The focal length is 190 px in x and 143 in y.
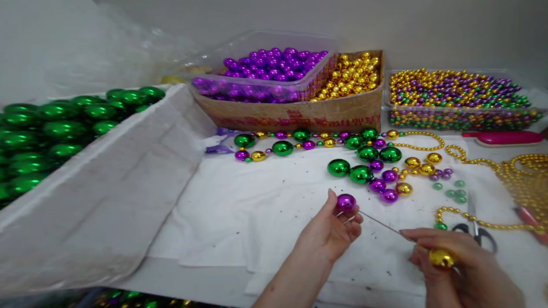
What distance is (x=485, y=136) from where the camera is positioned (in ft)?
1.191

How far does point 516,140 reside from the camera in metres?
0.320

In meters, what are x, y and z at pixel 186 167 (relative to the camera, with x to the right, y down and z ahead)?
(-0.205, 0.043, 0.575)

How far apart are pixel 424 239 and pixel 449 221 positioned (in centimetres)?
26.0

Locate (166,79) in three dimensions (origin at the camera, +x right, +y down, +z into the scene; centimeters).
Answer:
(-35.7, -35.2, 80.4)

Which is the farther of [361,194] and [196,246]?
[196,246]

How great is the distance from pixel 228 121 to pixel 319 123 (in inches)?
11.84

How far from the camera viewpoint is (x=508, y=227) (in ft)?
0.761

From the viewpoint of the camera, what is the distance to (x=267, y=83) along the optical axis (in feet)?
1.395

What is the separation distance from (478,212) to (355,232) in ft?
0.869

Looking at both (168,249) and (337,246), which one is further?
(168,249)

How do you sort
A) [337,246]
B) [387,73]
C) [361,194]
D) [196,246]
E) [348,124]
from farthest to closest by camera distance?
[387,73], [348,124], [196,246], [361,194], [337,246]

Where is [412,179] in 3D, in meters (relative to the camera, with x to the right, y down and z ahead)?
(0.312, 0.085, 0.365)

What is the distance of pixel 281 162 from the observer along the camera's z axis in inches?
21.42

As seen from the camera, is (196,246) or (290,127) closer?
(196,246)

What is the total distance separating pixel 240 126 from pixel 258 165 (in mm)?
206

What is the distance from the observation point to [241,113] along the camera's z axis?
583 millimetres

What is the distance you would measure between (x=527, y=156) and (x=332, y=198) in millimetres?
530

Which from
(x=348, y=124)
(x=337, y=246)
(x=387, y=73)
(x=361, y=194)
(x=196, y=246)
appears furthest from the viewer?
(x=387, y=73)

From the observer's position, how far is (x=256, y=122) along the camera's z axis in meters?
0.609

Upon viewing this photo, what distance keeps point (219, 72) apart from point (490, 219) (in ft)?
3.236

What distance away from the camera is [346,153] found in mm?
491

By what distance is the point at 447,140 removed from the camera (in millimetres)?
409
